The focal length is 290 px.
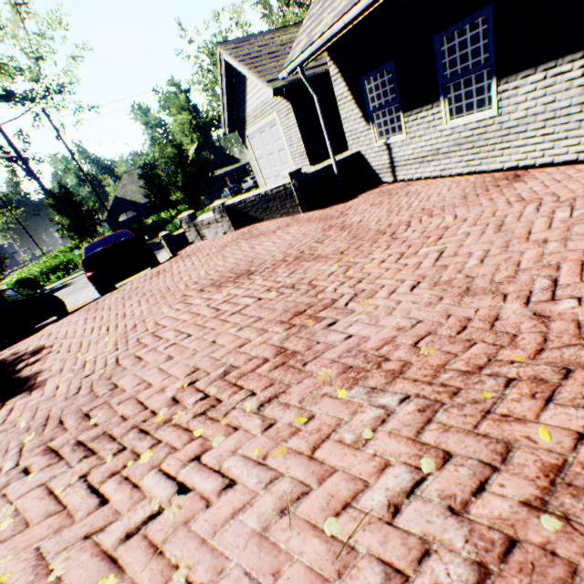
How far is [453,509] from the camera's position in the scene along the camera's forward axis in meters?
1.41

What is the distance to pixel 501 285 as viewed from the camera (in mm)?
2773

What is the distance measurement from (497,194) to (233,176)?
140 feet

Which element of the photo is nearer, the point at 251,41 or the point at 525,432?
the point at 525,432

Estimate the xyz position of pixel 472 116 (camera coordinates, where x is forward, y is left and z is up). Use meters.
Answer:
(5.60, -3.45, 3.37)

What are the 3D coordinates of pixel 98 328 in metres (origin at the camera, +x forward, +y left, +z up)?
(5.25, 3.49, -0.66)

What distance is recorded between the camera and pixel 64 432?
283 cm

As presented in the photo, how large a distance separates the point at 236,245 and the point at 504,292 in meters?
5.49

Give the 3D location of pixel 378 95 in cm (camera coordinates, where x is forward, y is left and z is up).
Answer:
(740, -219, 499)

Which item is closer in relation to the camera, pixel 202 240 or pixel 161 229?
pixel 202 240

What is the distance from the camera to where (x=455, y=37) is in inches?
215

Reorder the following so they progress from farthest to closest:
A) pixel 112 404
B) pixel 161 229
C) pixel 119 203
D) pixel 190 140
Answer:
pixel 190 140
pixel 119 203
pixel 161 229
pixel 112 404

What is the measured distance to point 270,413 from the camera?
2268 millimetres

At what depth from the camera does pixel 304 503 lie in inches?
64.4

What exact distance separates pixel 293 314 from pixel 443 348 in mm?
1645

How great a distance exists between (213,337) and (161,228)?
30707 mm

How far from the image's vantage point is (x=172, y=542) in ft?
5.46

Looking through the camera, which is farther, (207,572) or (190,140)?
(190,140)

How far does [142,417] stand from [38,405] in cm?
186

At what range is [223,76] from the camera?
11.6m

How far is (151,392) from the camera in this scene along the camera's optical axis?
296 cm

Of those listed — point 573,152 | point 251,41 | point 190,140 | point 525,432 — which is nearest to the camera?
point 525,432

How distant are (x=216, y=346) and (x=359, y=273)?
2037 millimetres
